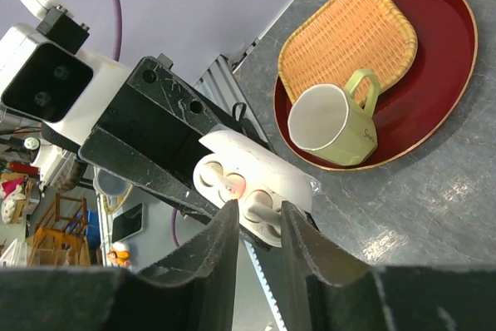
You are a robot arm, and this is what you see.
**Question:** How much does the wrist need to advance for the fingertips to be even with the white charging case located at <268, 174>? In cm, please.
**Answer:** 1.0 centimetres.

